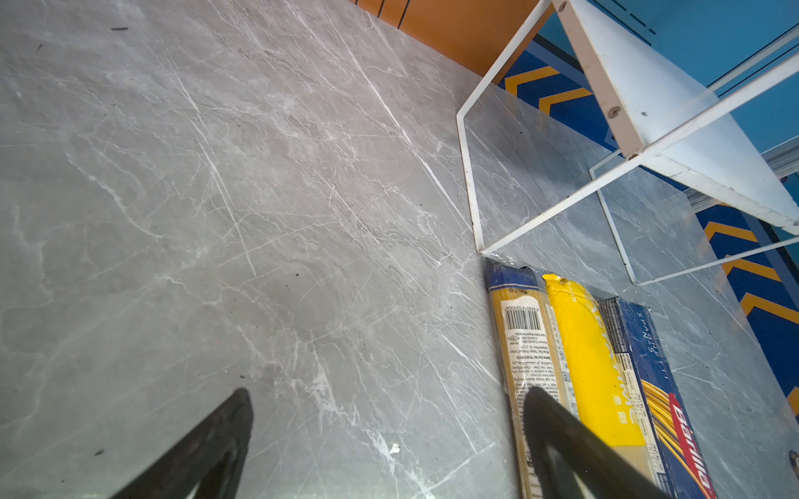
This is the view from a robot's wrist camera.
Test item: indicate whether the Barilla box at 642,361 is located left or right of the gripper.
It's right for the Barilla box at 642,361.

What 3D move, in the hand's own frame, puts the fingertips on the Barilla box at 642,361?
Shift 0.269 m right, 0.147 m down and 0.148 m forward.

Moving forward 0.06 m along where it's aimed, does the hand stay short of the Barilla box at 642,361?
Yes.

